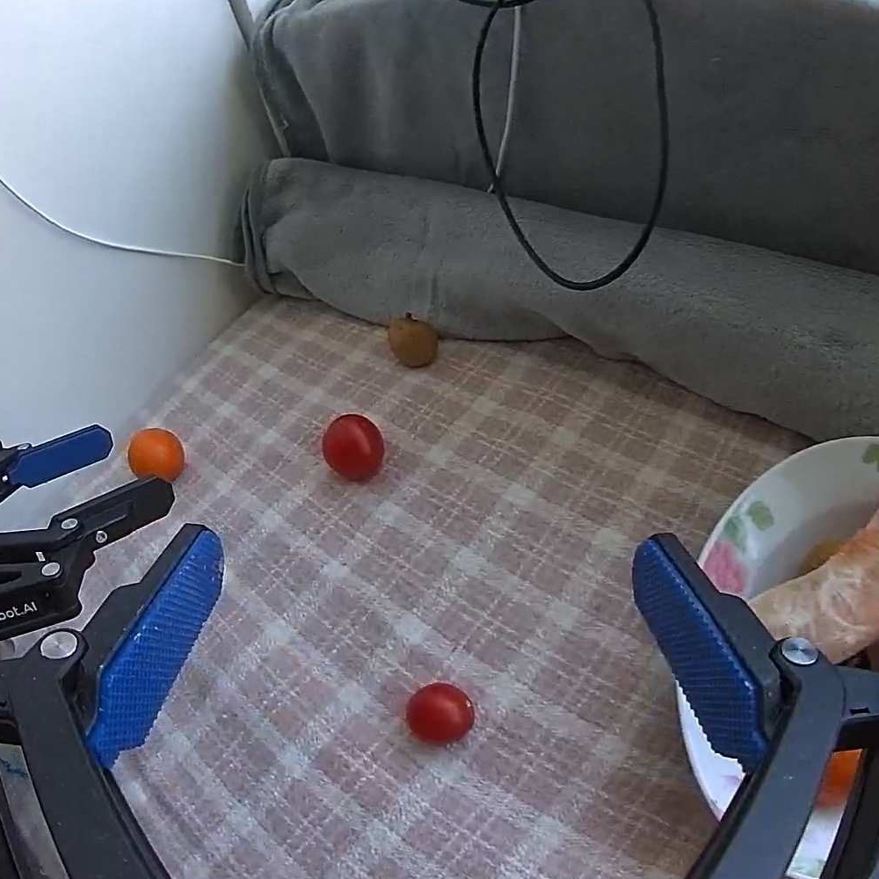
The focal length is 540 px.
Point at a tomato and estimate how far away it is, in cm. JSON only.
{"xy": [352, 446], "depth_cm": 26.4}
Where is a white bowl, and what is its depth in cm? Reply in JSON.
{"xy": [821, 495], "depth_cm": 17.4}
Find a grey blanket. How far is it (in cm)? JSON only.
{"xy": [816, 348], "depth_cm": 18.6}
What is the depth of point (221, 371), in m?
0.370
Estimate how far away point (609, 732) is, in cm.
16.3
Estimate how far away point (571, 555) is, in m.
0.218
